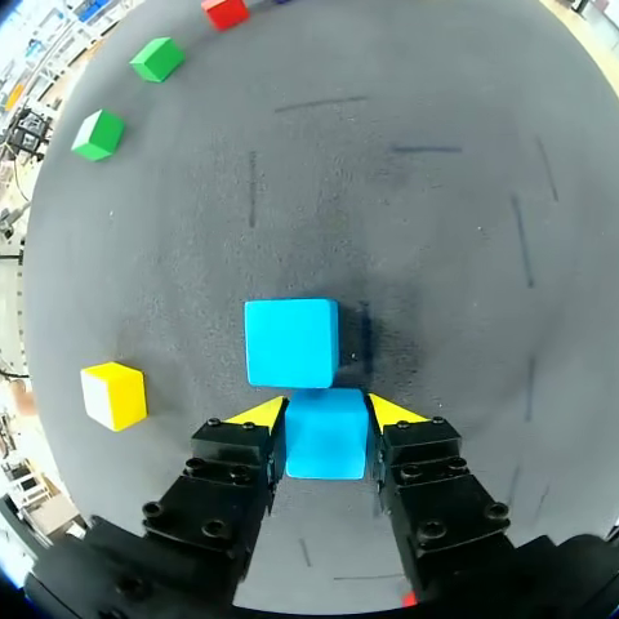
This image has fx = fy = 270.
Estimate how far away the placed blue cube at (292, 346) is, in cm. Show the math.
Actual span: about 3.0 cm
Edge pixels: (292, 299), (292, 388)
Apparent span = 388 - 299 = 89 px
Distance from the camera = focal length * actual span / apparent span = 270 * 3.0 / 89 = 9.1 cm
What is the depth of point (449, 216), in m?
0.11
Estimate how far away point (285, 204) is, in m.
0.12
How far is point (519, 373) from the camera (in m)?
0.11
